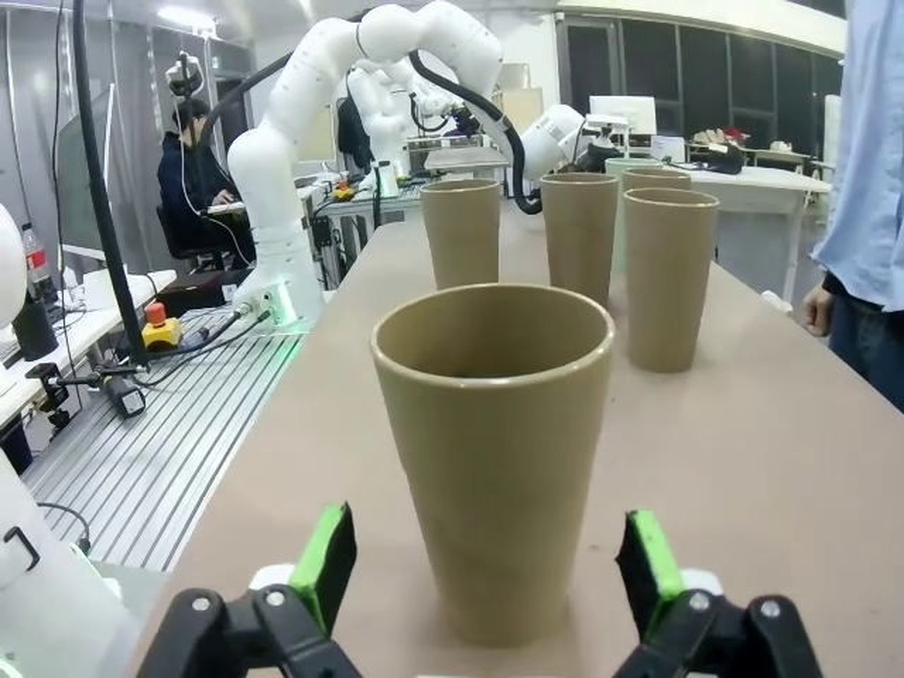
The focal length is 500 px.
The breadth of the tan cup near 462,346 is about 0.073 metres.
